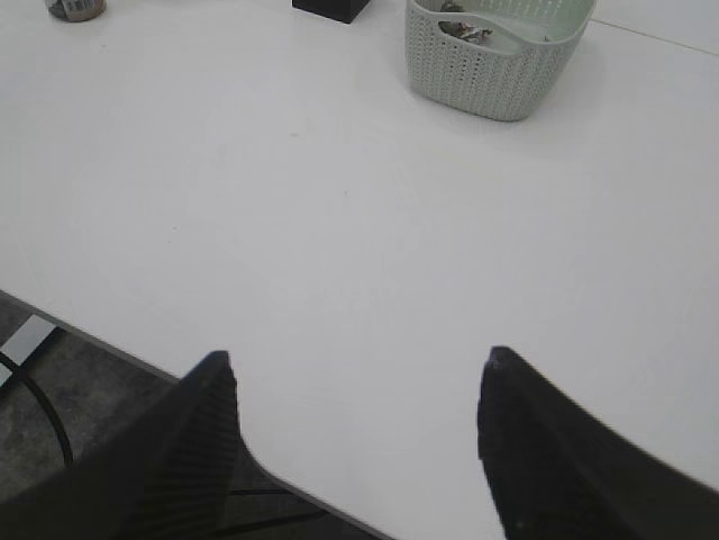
Tell me the sideways distance I'd have to cover to line up with the basket at [498, 79]. I need it in mm. Return JSON. Use signs: + is right. -> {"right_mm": 129}
Range to the basket at [498, 79] in mm? Return JSON. -> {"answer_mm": 475}
